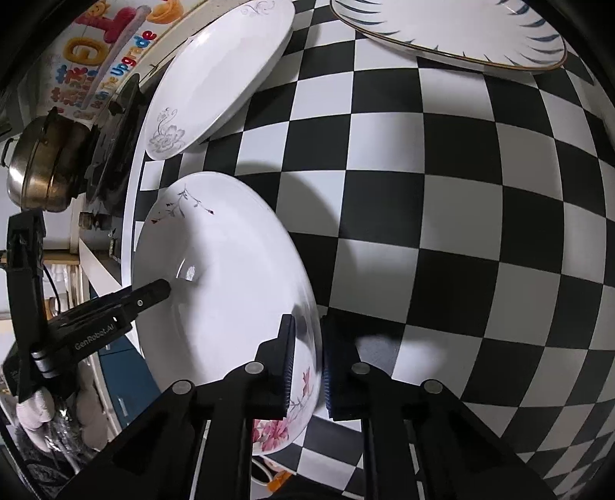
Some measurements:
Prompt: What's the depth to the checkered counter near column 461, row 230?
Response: Estimated at 9.4 cm.

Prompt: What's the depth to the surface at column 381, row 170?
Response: Estimated at 11.1 cm.

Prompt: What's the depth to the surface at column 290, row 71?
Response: Estimated at 13.6 cm.

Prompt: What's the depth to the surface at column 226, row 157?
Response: Estimated at 16.3 cm.

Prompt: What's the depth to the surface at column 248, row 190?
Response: Estimated at 11.4 cm.

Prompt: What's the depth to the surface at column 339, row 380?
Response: Estimated at 7.4 cm.

